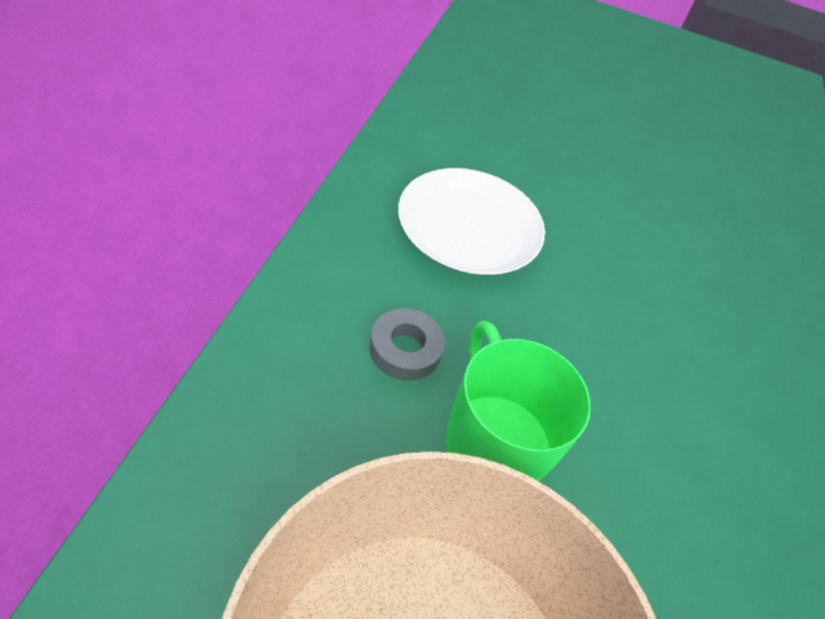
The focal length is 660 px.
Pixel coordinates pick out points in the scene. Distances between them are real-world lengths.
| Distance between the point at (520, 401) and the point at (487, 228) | 222mm |
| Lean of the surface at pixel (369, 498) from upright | 7 degrees |
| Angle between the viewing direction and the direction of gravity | 40 degrees |
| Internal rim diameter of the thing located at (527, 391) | 95mm |
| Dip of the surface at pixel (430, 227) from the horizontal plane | 0 degrees |
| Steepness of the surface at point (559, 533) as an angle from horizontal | 85 degrees |
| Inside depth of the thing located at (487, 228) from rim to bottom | 15mm |
